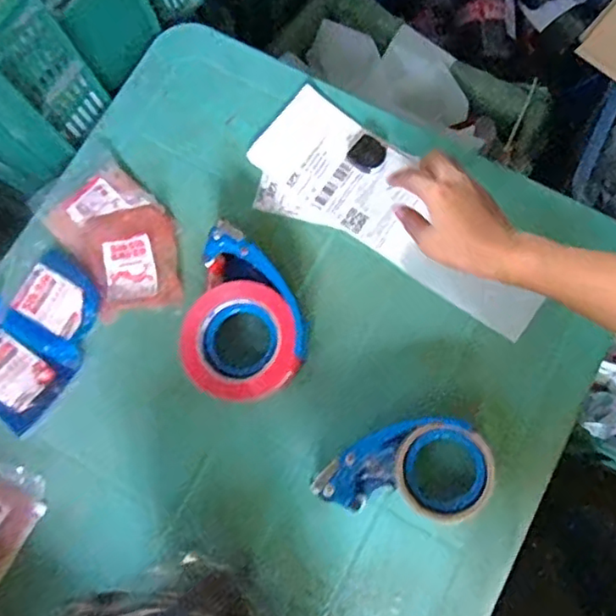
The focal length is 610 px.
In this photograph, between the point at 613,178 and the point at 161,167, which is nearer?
the point at 161,167

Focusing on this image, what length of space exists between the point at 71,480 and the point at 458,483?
36.8 cm

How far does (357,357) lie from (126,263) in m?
0.26

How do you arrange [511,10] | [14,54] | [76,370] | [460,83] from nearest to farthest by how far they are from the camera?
[14,54] → [76,370] → [460,83] → [511,10]

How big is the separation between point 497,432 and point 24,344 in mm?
475

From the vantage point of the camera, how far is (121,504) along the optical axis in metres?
0.60

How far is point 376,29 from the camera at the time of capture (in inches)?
35.40

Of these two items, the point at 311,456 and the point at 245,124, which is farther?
the point at 245,124

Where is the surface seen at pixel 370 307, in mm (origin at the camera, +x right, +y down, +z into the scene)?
(65, -1, 610)

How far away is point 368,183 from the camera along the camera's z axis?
0.63 m

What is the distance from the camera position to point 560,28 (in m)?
1.23

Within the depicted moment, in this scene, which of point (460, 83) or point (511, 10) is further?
point (511, 10)

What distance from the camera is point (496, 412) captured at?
0.58 m

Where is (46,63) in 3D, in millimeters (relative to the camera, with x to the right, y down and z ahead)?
(-252, -237, 606)

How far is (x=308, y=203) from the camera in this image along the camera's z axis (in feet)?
2.11

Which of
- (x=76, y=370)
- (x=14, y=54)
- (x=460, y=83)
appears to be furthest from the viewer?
(x=460, y=83)

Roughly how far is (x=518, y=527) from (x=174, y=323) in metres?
0.39

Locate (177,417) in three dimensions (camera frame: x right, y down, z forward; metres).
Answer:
(-0.127, 0.108, 0.622)

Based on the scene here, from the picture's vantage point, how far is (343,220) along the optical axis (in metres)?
0.63

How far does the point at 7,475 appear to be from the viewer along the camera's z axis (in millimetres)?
610

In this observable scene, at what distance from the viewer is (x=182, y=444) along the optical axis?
61.4 centimetres

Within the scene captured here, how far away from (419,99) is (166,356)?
1.757 feet

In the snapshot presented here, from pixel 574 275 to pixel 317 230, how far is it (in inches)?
10.97
